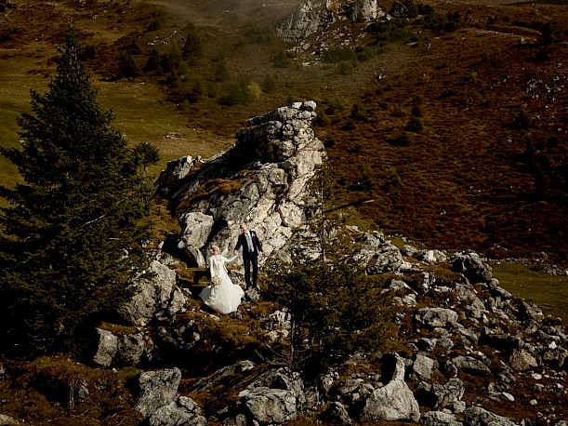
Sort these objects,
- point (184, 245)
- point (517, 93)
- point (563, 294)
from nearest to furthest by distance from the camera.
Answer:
point (184, 245), point (563, 294), point (517, 93)

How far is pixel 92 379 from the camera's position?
48.9 ft

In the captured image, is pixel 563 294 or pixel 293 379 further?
pixel 563 294

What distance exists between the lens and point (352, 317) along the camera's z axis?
14735 mm

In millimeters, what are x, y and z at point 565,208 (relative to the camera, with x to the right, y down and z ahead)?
(27932, -482, 42509)

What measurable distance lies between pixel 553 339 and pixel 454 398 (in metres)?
7.70

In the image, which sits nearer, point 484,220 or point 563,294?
point 563,294

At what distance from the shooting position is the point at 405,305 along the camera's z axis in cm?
2105

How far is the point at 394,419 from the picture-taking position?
13.6m

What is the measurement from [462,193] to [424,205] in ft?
16.4

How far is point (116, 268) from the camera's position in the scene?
16.9 metres

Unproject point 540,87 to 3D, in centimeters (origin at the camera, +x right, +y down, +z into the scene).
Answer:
(3965, -1938, 6496)

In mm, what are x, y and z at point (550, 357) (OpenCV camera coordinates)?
(11143, 5992, 18338)

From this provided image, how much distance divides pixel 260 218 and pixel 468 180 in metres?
33.5

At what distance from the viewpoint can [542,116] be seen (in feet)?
193

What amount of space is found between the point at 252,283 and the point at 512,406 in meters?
11.6

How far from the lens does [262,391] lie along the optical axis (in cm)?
1350

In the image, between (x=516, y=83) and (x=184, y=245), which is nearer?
(x=184, y=245)

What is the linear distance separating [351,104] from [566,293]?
178ft

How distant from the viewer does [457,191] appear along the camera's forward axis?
49.7 metres

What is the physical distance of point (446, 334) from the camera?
62.4 feet

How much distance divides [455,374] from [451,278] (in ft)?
26.3

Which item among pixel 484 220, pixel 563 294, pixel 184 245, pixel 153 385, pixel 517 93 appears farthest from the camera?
pixel 517 93
